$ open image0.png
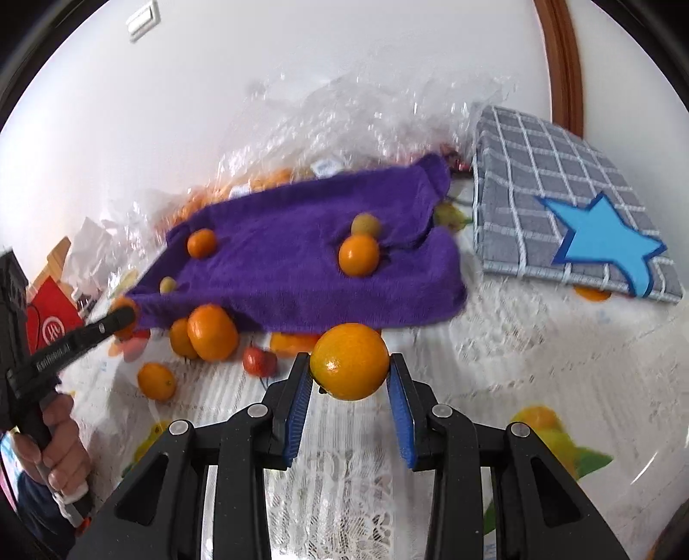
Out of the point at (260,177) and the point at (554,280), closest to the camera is the point at (554,280).
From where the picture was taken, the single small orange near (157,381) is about 15.9 cm away.
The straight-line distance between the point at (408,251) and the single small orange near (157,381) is 22.9 cm.
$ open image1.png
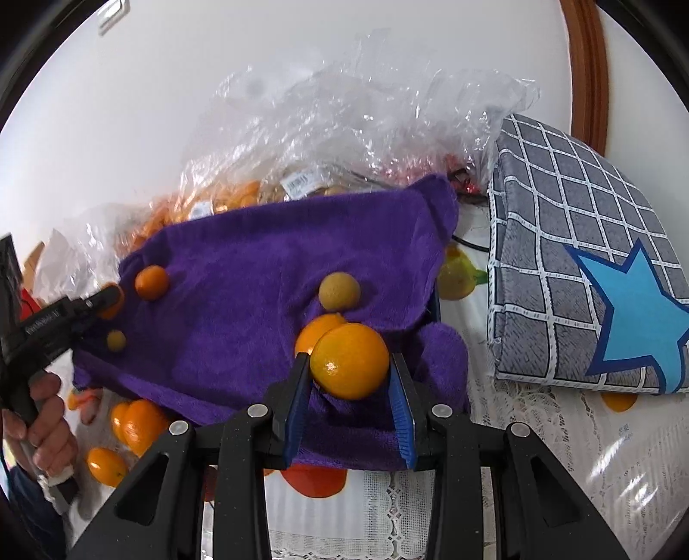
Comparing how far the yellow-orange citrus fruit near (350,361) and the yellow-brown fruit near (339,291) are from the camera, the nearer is the yellow-orange citrus fruit.
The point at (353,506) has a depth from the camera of 10.0 cm.
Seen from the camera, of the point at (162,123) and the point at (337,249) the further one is the point at (162,123).
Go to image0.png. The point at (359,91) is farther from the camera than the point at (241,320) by 10.8 cm.
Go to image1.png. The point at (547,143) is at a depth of 20.3 cm.
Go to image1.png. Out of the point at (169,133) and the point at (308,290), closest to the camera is the point at (308,290).
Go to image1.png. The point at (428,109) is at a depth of 19.9 cm.
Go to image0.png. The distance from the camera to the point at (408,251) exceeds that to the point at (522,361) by 7.5 cm.
